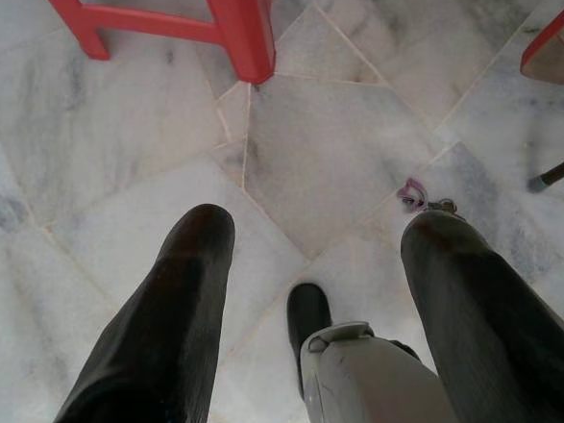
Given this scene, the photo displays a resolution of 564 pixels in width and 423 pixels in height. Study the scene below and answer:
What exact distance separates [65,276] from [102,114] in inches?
11.35

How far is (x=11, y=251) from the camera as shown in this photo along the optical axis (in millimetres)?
678

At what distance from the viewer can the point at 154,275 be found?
0.235ft

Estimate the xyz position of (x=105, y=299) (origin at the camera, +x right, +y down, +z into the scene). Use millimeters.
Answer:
(-301, 150, 665)

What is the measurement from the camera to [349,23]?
2.299 ft

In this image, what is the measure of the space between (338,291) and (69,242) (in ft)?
1.538

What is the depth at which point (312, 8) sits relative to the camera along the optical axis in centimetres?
70.6

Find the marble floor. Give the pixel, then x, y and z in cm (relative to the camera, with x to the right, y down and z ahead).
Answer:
[337,141], at (9.6, -12.1, 67.8)

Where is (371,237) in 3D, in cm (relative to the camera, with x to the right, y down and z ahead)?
(15.0, 4.5, 65.8)

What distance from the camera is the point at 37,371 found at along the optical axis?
0.660 meters

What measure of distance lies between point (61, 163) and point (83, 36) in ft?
0.712

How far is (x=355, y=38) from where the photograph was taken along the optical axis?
0.697m

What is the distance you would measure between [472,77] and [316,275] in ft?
1.462

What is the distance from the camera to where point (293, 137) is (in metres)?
0.680

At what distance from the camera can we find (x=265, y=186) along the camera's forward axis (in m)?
0.673
